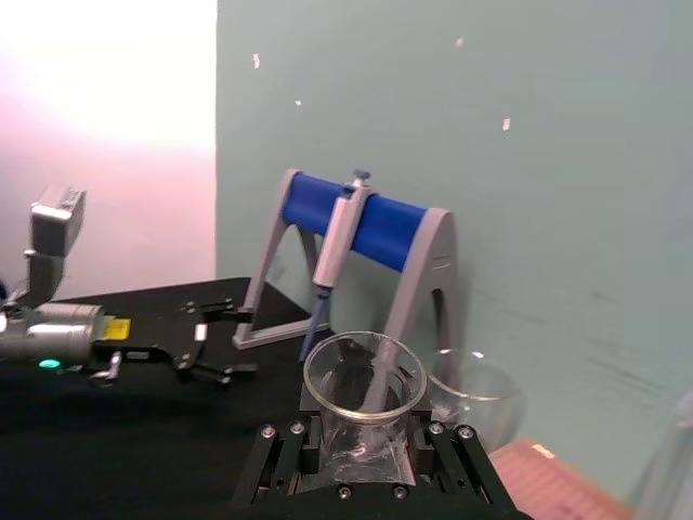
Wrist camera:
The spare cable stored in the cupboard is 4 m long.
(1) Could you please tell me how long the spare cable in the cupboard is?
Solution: The spare cable is 4 m long.
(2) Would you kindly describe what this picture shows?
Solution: A gripper at the bottom holds a clear glass vessel in front of a grey and blue stand with a pipette on it, while another robot arm rests over a black table to the left.
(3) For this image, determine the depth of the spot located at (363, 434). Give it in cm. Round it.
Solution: 15
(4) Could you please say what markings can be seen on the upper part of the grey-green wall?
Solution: Small, scattered whitish patches
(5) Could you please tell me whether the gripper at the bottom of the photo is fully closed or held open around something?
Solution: Held open around something
